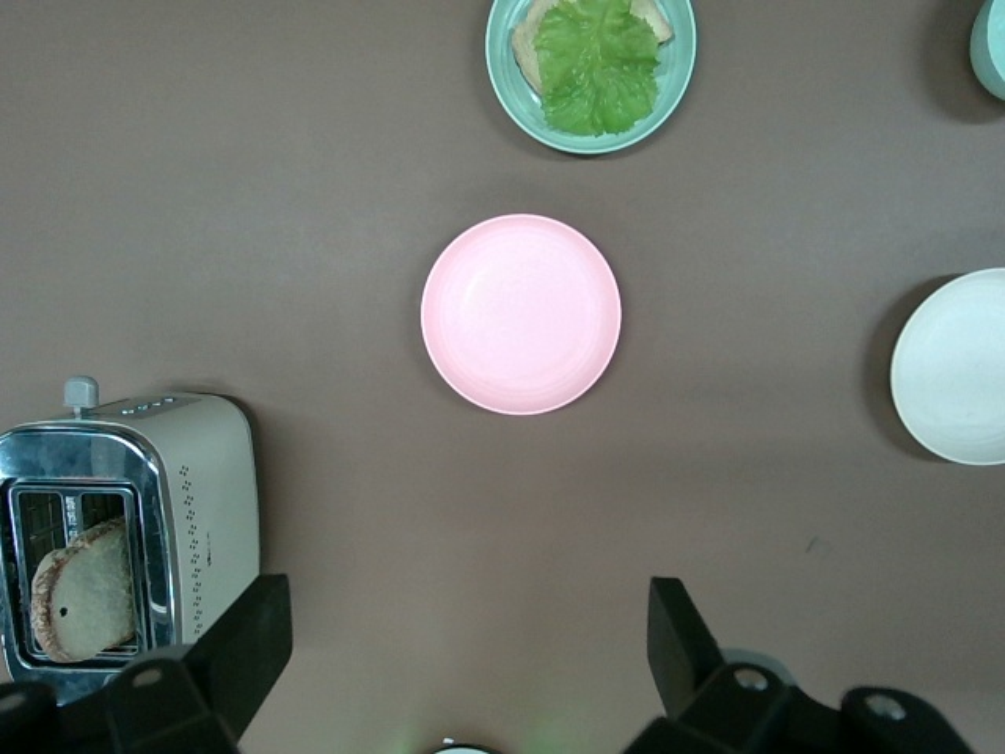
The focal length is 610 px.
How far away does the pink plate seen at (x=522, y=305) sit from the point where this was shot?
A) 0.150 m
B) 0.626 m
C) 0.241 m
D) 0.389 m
B)
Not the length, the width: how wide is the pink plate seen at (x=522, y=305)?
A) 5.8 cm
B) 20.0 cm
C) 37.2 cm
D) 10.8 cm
B)
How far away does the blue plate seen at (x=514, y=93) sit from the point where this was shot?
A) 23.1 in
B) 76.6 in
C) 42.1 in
A)
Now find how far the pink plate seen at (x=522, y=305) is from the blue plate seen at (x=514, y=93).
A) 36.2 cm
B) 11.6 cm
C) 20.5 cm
C)
